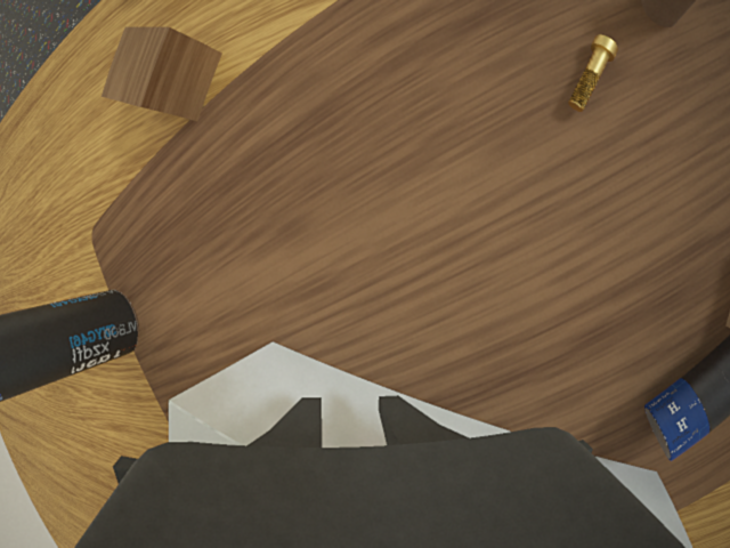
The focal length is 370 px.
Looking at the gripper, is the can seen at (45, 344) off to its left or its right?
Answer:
left
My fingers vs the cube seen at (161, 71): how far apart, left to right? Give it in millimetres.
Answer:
left: 97 mm
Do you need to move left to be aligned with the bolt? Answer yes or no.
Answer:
no
